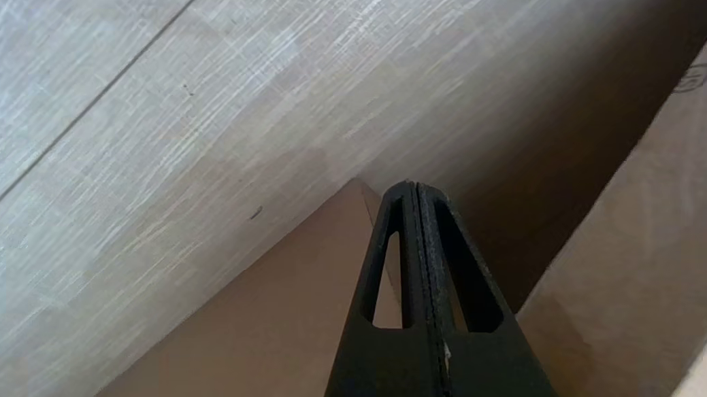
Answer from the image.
Question: how far is pixel (602,35) from pixel (582,66) in real life
Answer: about 0.6 in

Question: Now find how far pixel (363,108) is from pixel (571,122).
Answer: about 4.7 in

Question: Estimate the distance between the camera and pixel (510,153).
Answer: about 9.6 in

Question: depth check: pixel (363,108) vs pixel (194,289), which is farther
Answer: pixel (194,289)

Question: Please determine how far apart pixel (194,289) and pixel (482,92) are.
Answer: about 7.4 in

Question: Depth to pixel (482,92), please.
Answer: about 8.6 in

Question: Need depth of pixel (571,122) from the camera.
Answer: about 9.4 in

